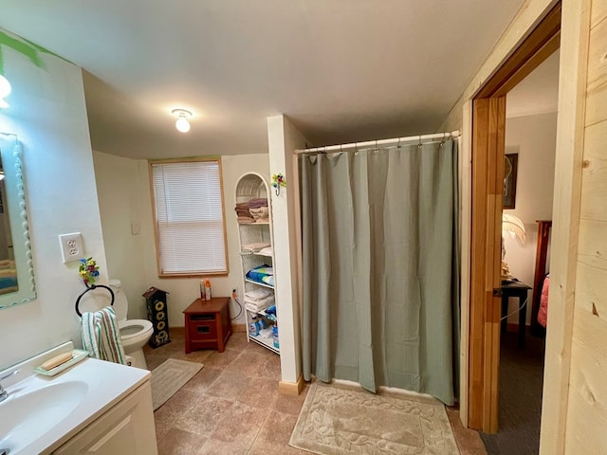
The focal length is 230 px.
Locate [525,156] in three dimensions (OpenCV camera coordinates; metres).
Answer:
(2.27, -0.72, 2.33)

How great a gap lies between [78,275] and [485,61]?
7.21 feet

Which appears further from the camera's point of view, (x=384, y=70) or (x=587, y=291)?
(x=384, y=70)

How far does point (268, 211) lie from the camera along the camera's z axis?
7.42 ft

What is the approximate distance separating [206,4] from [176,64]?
0.40 meters

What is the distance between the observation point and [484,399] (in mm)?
1387

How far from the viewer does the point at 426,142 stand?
1.59 m

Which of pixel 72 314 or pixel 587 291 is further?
pixel 72 314

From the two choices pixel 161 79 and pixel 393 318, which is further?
pixel 393 318

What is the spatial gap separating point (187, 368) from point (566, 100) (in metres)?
2.90

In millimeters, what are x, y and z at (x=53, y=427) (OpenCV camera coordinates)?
(-756, 607, 690)

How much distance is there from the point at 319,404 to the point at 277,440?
38 centimetres

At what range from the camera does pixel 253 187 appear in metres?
2.67

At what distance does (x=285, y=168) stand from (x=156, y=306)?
2233 mm

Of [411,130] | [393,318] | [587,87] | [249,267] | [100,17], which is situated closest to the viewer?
[587,87]

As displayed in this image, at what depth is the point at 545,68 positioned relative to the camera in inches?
51.6

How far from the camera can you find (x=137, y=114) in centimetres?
156

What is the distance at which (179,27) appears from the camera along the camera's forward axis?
85 cm

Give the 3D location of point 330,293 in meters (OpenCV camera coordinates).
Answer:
(0.22, 0.53, 1.84)

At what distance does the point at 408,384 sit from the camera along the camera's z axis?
67.2 inches

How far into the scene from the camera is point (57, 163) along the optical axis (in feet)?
3.33

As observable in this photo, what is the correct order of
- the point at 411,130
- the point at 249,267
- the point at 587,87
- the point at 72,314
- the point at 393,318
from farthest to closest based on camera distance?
the point at 249,267
the point at 411,130
the point at 393,318
the point at 72,314
the point at 587,87

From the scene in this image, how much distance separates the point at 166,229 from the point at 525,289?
382cm
